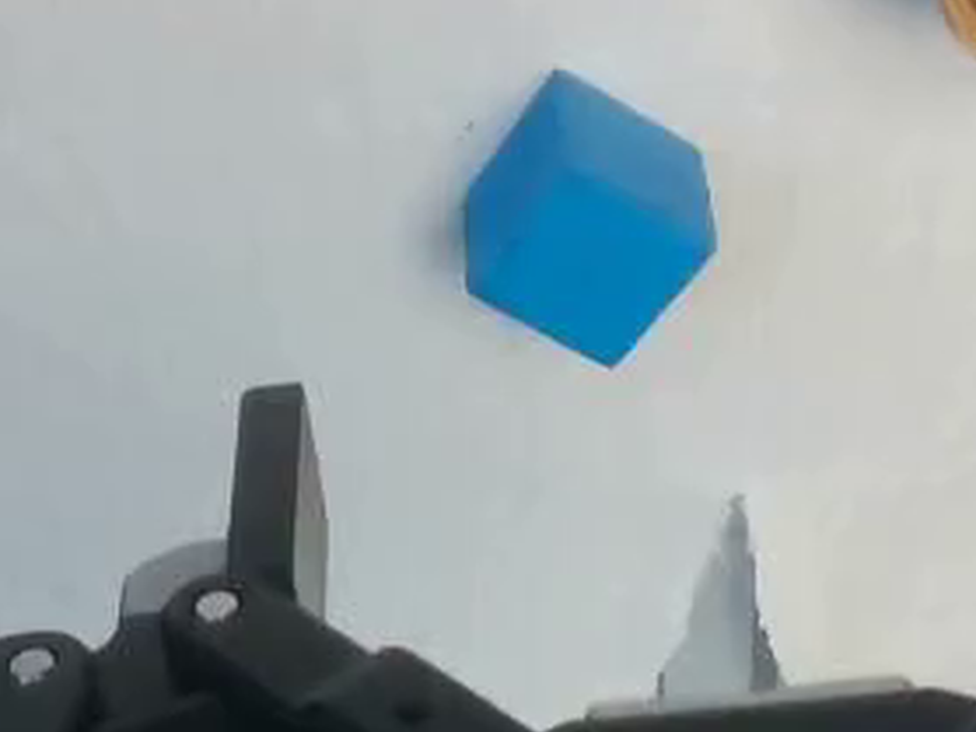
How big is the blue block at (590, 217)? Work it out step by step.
Real size ~ 6.8 cm
Edge pixels: (526, 325), (650, 118)
Apparent size = sqrt((650 - 526)**2 + (325 - 118)**2) = 241 px
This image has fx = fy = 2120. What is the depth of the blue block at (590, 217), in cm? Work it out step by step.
Distance = focal length * real size / apparent size = 2120 * 6.8 / 241 = 59.8 cm
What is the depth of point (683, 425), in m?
0.67
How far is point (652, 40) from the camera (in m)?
0.58
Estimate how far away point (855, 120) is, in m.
0.60
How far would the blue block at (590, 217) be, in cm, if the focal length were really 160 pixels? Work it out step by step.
Distance = focal length * real size / apparent size = 160 * 6.8 / 241 = 4.5 cm
